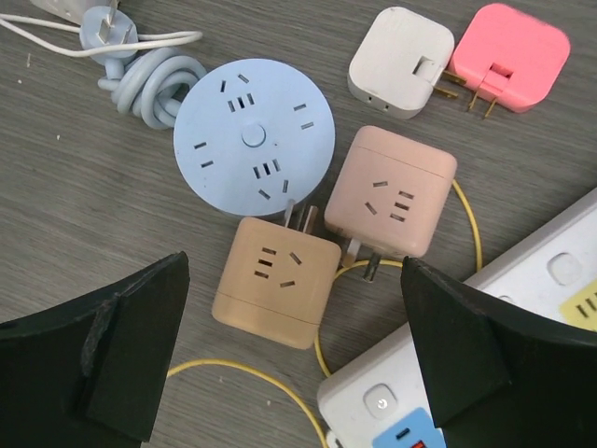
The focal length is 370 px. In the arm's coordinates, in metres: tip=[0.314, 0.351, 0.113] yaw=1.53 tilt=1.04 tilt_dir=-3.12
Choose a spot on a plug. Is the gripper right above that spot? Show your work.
Plug: at (276, 280)
Where the gripper would land: (301, 270)
Gap right in the picture: about -0.012 m
Gap up in the picture: about -0.005 m
Picture right, in the arm's axes = (cos(yaw), sin(yaw)) = (cos(1.53), sin(1.53)) = (0.041, 0.999)
Picture up, in the arm's axes = (-sin(yaw), cos(yaw)) = (-0.999, 0.041)
Move = gap right * picture right + gap up * picture up = -0.012 * (0.041, 0.999) + (-0.005) * (-0.999, 0.041) = (0.005, -0.012) m
Target = tip + move = (0.314, 0.351) + (0.005, -0.012) = (0.319, 0.339) m
Length of the move = sqrt(0.005^2 + (-0.012)^2) = 0.013 m
Lined up (within 0.02 m)? 0.013 < 0.02, so yes
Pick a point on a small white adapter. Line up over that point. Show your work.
Small white adapter: at (401, 60)
Where the gripper would land: (301, 270)
Gap right in the picture: about 0.062 m
Gap up in the picture: about 0.139 m
Picture right, in the arm's axes = (cos(yaw), sin(yaw)) = (cos(1.53), sin(1.53)) = (0.041, 0.999)
Picture up, in the arm's axes = (-sin(yaw), cos(yaw)) = (-0.999, 0.041)
Move = gap right * picture right + gap up * picture up = 0.062 * (0.041, 0.999) + 0.139 * (-0.999, 0.041) = (-0.136, 0.068) m
Target = tip + move = (0.314, 0.351) + (-0.136, 0.068) = (0.178, 0.419) m
Length of the move = sqrt((-0.136)^2 + 0.068^2) = 0.152 m
Lined up before the move (within 0.02 m)? 0.152 >= 0.02, so no
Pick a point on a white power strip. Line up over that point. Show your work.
White power strip: at (546, 274)
Where the gripper would land: (301, 270)
Gap right in the picture: about 0.134 m
Gap up in the picture: about -0.001 m
Picture right, in the arm's axes = (cos(yaw), sin(yaw)) = (cos(1.53), sin(1.53)) = (0.041, 0.999)
Picture up, in the arm's axes = (-sin(yaw), cos(yaw)) = (-0.999, 0.041)
Move = gap right * picture right + gap up * picture up = 0.134 * (0.041, 0.999) + (-0.001) * (-0.999, 0.041) = (0.006, 0.134) m
Target = tip + move = (0.314, 0.351) + (0.006, 0.134) = (0.320, 0.485) m
Length of the move = sqrt(0.006^2 + 0.134^2) = 0.134 m
Lined up before the move (within 0.02 m)? 0.134 >= 0.02, so no
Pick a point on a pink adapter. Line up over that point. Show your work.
Pink adapter: at (510, 55)
Where the gripper would land: (301, 270)
Gap right in the picture: about 0.131 m
Gap up in the picture: about 0.139 m
Picture right, in the arm's axes = (cos(yaw), sin(yaw)) = (cos(1.53), sin(1.53)) = (0.041, 0.999)
Picture up, in the arm's axes = (-sin(yaw), cos(yaw)) = (-0.999, 0.041)
Move = gap right * picture right + gap up * picture up = 0.131 * (0.041, 0.999) + 0.139 * (-0.999, 0.041) = (-0.133, 0.137) m
Target = tip + move = (0.314, 0.351) + (-0.133, 0.137) = (0.181, 0.488) m
Length of the move = sqrt((-0.133)^2 + 0.137^2) = 0.191 m
Lined up before the move (within 0.02 m)? 0.191 >= 0.02, so no
